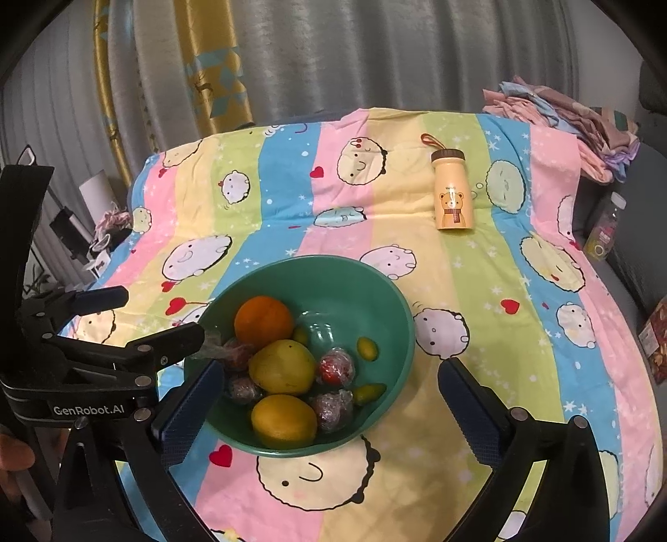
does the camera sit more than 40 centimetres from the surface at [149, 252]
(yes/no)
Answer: yes
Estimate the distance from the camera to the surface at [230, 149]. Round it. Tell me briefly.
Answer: That's 49 centimetres.
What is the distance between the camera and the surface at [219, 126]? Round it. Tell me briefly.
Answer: The depth is 77 centimetres.
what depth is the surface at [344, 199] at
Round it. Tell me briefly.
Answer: 47 centimetres from the camera.
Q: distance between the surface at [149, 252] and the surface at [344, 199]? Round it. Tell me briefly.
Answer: The distance is about 49 centimetres.
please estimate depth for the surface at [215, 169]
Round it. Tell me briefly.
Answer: Looks like 50 centimetres.
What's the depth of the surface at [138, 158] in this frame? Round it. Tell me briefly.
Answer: It's 77 centimetres away.
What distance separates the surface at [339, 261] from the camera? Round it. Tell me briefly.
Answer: The surface at [339, 261] sits about 27 centimetres away.
